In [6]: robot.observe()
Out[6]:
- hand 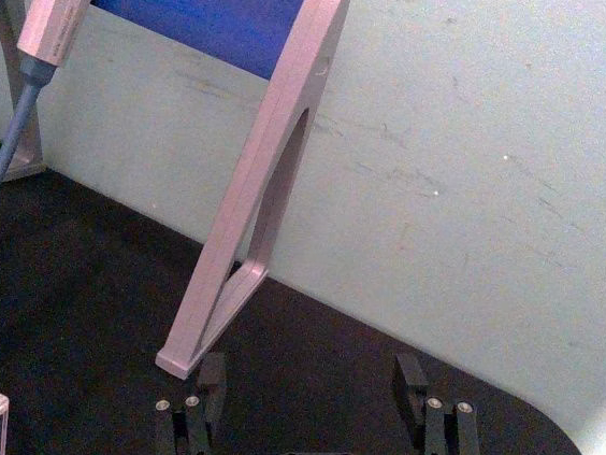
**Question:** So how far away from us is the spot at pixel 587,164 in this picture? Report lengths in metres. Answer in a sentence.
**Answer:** The estimated depth of the spot at pixel 587,164 from the camera is 0.350 m.

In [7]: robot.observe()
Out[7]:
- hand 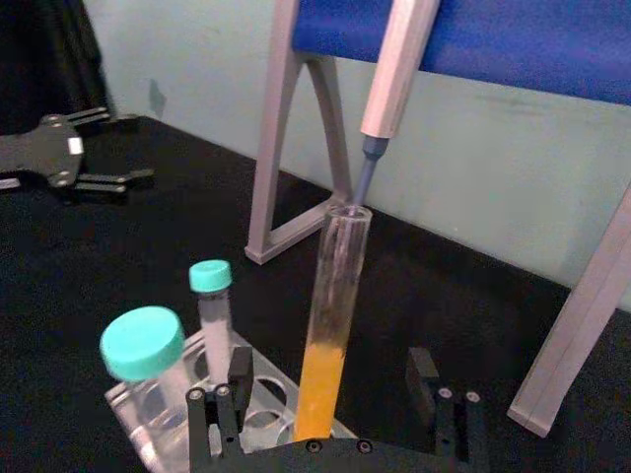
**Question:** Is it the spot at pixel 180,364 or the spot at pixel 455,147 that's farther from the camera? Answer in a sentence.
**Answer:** Measured from the camera, the farther of the spot at pixel 180,364 and the spot at pixel 455,147 is the spot at pixel 455,147.

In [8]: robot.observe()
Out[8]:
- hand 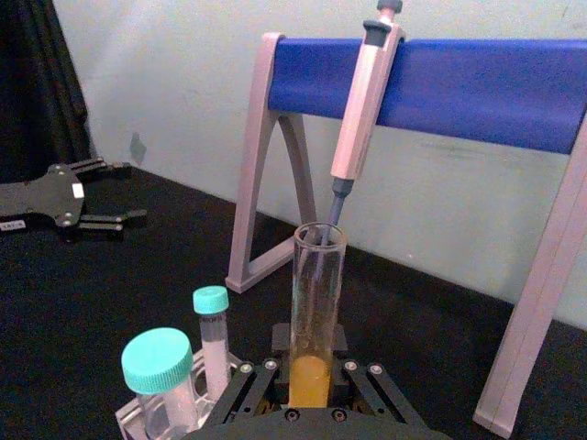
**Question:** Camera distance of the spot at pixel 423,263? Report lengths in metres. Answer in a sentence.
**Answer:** The spot at pixel 423,263 appears at a camera distance of 0.462 m.

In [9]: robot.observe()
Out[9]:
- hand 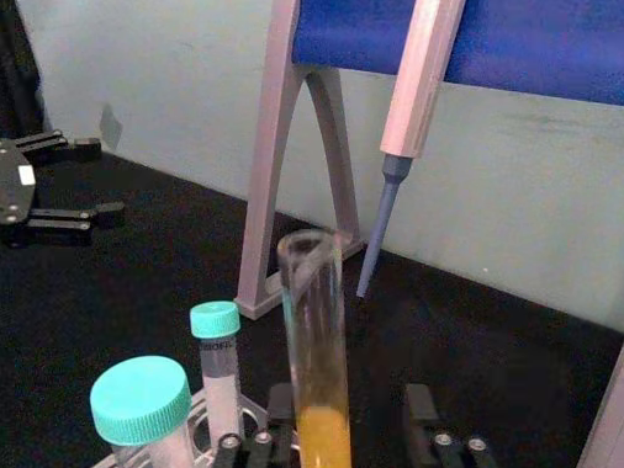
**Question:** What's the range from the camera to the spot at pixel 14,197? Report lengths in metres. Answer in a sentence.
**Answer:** Along the camera's viewing axis, the spot at pixel 14,197 is 0.324 m out.

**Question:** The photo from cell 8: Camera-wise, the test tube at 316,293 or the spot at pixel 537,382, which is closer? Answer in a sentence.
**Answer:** Of the test tube at 316,293 and the spot at pixel 537,382, the lower depth value goes to the test tube at 316,293.

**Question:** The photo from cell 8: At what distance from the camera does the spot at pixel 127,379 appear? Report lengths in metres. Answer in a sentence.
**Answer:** Along the camera's viewing axis, the spot at pixel 127,379 is 0.177 m out.

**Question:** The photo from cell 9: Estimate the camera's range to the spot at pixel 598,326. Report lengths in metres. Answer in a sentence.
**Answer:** The spot at pixel 598,326 is at a depth of 0.398 m.

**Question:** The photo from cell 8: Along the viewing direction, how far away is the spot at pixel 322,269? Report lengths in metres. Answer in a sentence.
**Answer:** Measured from the camera, the spot at pixel 322,269 is 0.115 m away.

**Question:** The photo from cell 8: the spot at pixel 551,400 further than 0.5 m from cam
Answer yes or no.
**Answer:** no

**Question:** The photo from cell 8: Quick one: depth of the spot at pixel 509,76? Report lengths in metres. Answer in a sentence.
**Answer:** The estimated depth of the spot at pixel 509,76 from the camera is 0.237 m.

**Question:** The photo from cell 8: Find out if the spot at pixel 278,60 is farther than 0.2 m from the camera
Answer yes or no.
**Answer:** yes

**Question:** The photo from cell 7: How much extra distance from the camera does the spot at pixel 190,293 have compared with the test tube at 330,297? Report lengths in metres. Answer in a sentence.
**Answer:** From the viewpoint, the spot at pixel 190,293 is farther than the test tube at 330,297 by approximately 0.217 m.

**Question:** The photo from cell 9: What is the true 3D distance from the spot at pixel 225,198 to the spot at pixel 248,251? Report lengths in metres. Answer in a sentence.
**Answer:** The spot at pixel 225,198 and the spot at pixel 248,251 sit about 0.261 m from each other.

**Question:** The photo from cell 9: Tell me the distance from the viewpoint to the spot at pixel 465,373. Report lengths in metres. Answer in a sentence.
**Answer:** The distance between the camera and the spot at pixel 465,373 comes out to 0.353 m.

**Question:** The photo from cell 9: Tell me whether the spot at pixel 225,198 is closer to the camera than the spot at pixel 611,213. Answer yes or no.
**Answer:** no

